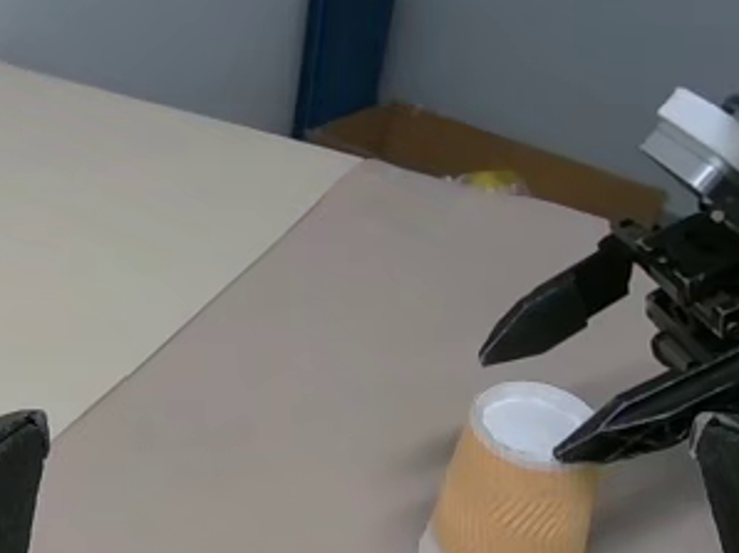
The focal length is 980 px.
I need to know: is the surface at x=241, y=360 over 300 mm from the camera? -> Yes.
Is the surface at x=142, y=457 more distant from the camera than 200 mm? -> Yes.
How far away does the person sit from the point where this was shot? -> I can't answer that: there isn't a person in the photo.
